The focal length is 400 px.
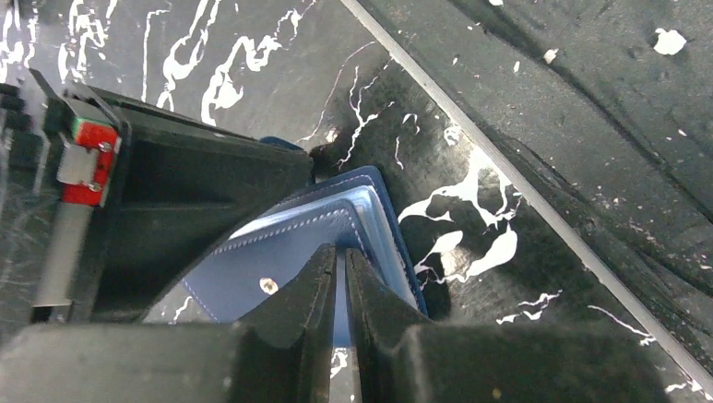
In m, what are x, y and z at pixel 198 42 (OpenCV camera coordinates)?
(-0.088, -0.088, 0.219)

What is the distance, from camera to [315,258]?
12.9 cm

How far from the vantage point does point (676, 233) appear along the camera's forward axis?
0.427ft

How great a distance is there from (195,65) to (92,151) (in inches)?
5.82

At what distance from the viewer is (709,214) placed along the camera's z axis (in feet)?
0.398

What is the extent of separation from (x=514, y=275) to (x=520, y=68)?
0.247ft

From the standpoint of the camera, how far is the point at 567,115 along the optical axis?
14.1cm

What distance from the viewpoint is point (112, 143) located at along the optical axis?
98 mm

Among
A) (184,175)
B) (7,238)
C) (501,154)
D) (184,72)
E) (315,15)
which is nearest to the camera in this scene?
(7,238)

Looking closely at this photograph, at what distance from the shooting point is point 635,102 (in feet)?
0.403

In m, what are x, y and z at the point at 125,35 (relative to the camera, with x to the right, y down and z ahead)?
(-0.151, -0.109, 0.256)

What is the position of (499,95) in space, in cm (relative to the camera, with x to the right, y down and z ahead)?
(5.3, -3.9, 15.0)

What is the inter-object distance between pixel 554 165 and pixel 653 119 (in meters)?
0.032

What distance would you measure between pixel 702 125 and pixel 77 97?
18.2 cm

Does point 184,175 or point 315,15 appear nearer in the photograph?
point 184,175

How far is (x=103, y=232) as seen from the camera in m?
0.104

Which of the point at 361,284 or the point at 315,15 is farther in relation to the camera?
the point at 315,15

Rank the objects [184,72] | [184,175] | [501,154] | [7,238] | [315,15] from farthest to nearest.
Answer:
[184,72], [315,15], [501,154], [184,175], [7,238]

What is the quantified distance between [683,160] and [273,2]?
0.171 m

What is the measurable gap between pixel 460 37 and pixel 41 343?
154mm

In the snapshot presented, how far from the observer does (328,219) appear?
0.494 ft

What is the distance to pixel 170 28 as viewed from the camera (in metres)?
0.230

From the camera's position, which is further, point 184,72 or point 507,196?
point 184,72
